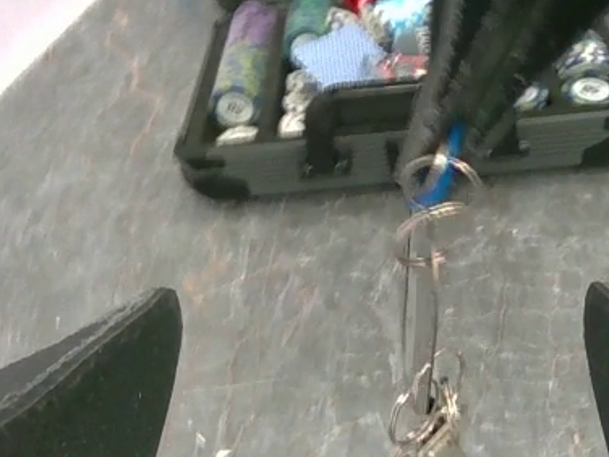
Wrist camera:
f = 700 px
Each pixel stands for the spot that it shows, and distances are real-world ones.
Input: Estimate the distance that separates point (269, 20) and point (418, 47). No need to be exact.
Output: about 138 millimeters
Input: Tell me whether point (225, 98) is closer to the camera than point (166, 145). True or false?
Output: true
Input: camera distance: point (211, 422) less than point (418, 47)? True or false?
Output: true
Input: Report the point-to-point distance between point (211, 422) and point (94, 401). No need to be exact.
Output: about 317 millimeters
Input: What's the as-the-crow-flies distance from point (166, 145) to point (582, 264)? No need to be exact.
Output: about 353 millimeters
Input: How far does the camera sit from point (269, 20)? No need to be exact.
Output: about 598 millimeters
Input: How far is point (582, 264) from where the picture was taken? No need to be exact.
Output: about 436 millimeters
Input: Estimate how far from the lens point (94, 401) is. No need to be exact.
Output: about 111 millimeters
